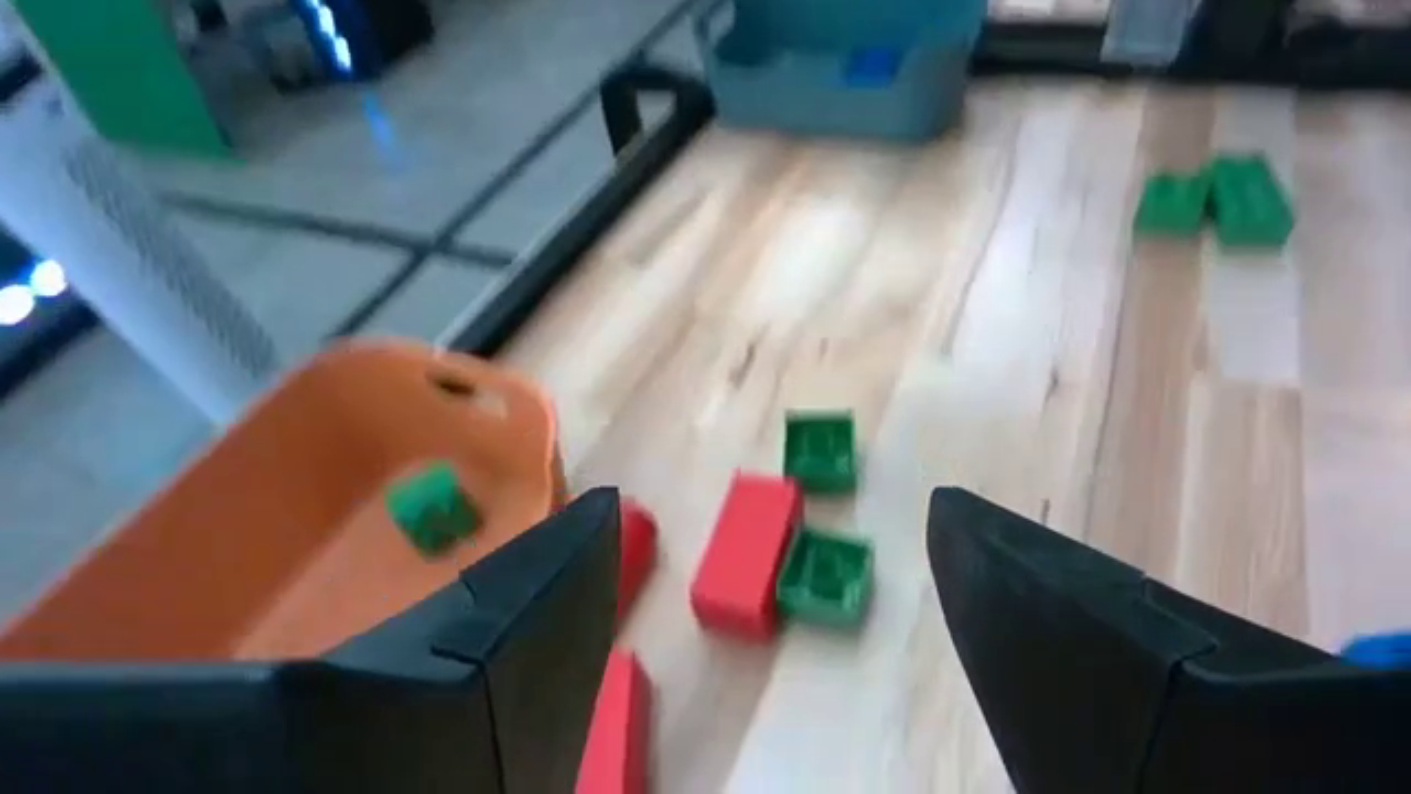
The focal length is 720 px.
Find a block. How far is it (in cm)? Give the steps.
Position in the image: (761, 510)
Endpoints: (728, 633), (762, 475)
Size in the image = sqrt((762 - 728)^2 + (633 - 475)^2) = 162 px
Physical size: about 6.5 cm
Distance from the camera = focal length * physical size / size in the image = 720 * 6.5 / 162 = 28.9 cm
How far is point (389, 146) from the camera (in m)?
2.744
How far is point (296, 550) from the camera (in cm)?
33.2
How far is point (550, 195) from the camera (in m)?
2.319
